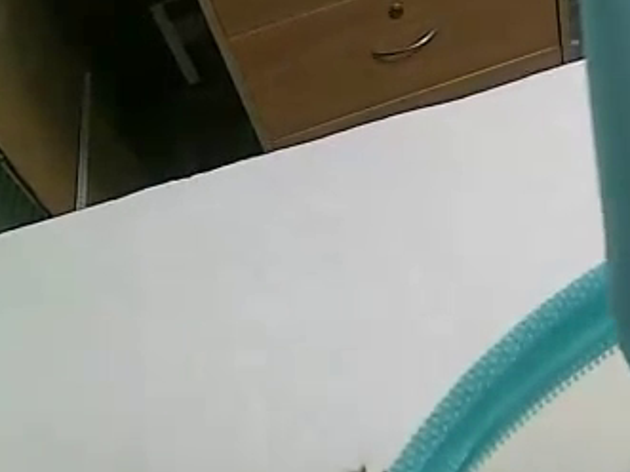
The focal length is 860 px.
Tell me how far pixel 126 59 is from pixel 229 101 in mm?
349

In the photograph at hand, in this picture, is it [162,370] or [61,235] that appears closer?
[162,370]

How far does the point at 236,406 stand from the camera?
19.86 inches

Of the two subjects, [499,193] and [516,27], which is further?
[516,27]

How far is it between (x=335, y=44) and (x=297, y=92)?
12.6 centimetres

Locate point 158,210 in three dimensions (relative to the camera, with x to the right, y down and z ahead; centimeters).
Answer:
(-11.5, -1.8, 66.7)

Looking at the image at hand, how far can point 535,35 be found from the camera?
1.73 m

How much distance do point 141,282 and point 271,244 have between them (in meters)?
0.10

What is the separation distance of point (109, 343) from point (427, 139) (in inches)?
10.29

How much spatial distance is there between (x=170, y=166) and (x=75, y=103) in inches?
15.10

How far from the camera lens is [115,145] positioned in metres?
2.30

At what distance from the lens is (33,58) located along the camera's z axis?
6.324 feet

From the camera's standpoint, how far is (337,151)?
25.57 inches

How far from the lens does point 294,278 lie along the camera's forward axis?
1.862ft

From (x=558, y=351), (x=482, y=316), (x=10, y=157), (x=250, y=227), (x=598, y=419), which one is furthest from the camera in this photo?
(x=10, y=157)

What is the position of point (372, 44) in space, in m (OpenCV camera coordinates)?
(0.112, -0.368, 1.706)

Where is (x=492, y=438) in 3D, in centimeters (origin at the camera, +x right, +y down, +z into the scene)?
(3.1, 3.5, 14.6)

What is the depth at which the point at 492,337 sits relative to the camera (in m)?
0.48

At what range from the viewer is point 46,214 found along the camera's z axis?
170.1cm

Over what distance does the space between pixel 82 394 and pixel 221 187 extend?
0.19m

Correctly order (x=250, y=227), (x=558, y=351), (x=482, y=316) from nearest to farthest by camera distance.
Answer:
(x=558, y=351) → (x=482, y=316) → (x=250, y=227)

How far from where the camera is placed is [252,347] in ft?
1.75

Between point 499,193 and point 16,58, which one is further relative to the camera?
point 16,58
